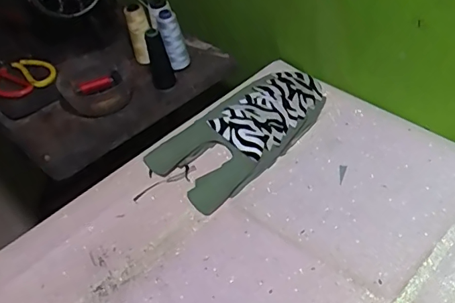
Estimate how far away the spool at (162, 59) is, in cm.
83.0
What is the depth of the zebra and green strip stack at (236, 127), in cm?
73.9
